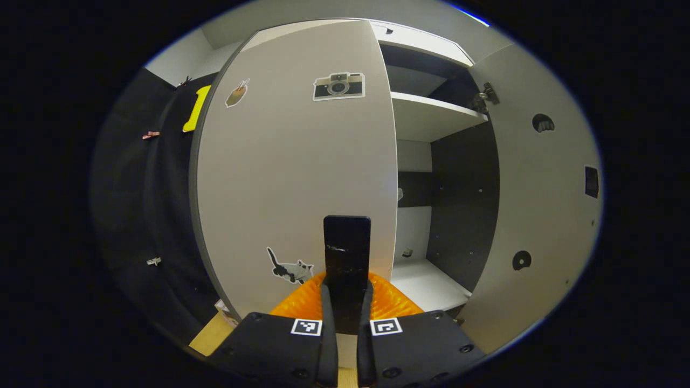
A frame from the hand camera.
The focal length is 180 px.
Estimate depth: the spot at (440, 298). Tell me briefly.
11.7 inches from the camera.
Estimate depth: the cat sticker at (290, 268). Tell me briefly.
6.4 inches from the camera.
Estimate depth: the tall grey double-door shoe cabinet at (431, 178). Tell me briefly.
18.7 inches from the camera.
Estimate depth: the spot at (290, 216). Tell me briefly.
6.2 inches from the camera.
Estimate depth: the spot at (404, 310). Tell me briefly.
2.9 inches from the camera.
